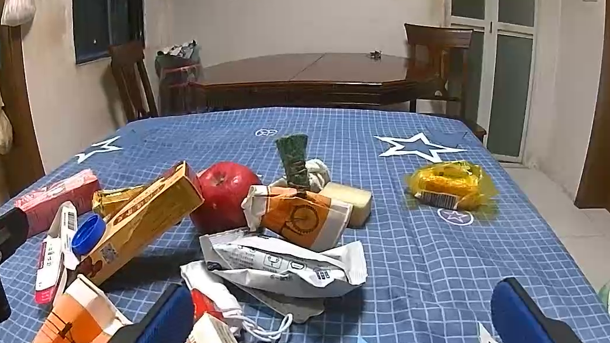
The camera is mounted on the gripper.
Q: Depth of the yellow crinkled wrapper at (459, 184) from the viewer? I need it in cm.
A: 40.0 centimeters
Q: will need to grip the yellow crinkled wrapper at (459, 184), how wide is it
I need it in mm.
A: 57 millimeters
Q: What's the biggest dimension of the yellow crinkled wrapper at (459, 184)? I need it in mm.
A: 112 millimeters
